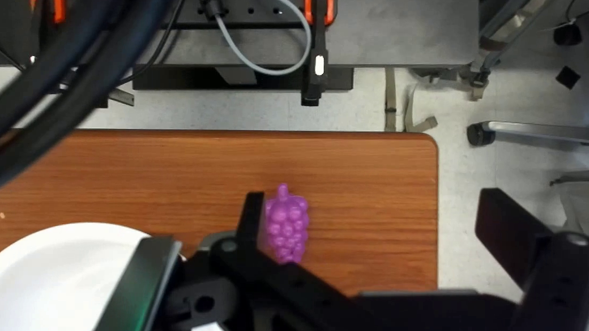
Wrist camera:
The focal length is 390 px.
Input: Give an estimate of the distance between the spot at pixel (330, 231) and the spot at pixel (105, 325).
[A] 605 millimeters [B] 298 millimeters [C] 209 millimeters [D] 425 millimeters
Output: [B] 298 millimeters
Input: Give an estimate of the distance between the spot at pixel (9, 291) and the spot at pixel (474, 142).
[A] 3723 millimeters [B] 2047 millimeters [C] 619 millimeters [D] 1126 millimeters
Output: [D] 1126 millimeters
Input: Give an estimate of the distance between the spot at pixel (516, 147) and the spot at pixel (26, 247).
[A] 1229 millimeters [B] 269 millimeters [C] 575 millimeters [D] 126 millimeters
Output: [A] 1229 millimeters
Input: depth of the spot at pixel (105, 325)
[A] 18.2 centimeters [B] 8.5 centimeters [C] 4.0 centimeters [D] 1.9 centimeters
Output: [B] 8.5 centimeters
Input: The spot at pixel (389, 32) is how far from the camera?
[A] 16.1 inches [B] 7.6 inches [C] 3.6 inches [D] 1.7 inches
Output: [A] 16.1 inches
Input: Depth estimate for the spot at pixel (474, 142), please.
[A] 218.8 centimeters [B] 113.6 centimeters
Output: [B] 113.6 centimeters
